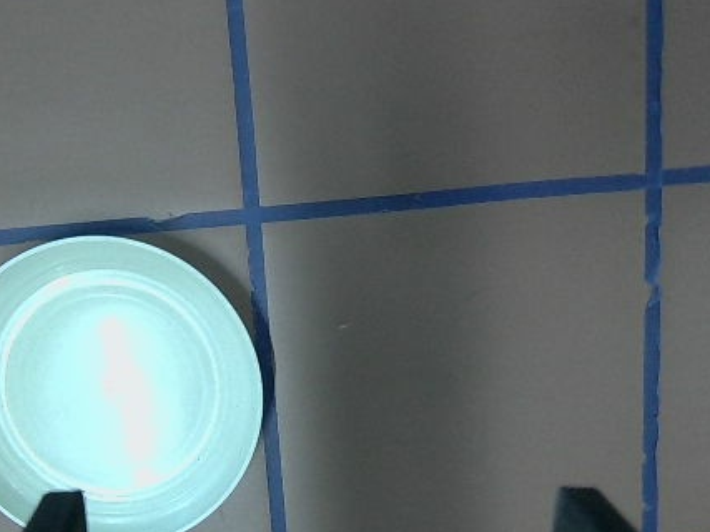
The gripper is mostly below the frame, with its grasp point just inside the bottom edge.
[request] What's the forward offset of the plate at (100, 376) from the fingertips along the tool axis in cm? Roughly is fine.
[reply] 32 centimetres
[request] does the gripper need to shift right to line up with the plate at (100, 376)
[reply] nope
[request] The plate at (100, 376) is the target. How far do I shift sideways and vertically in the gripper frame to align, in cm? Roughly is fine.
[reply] left by 12 centimetres, then down by 6 centimetres
